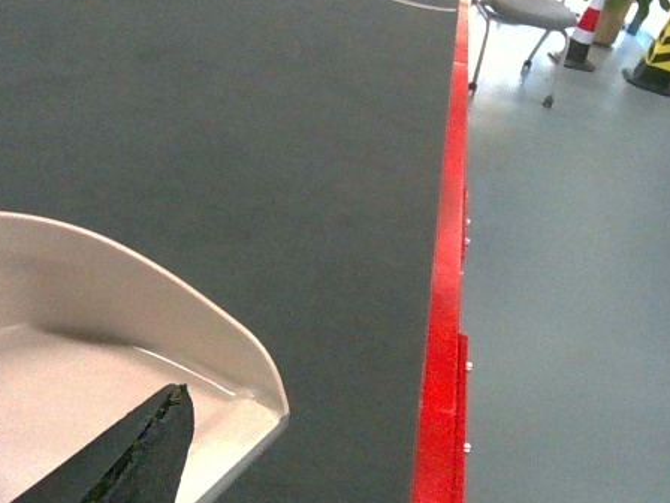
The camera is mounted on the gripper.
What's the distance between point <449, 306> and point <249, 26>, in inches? 27.6
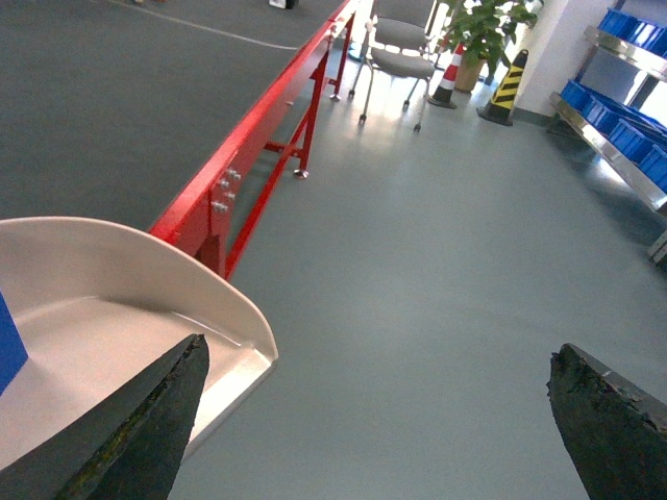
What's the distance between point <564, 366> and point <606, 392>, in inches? 0.5
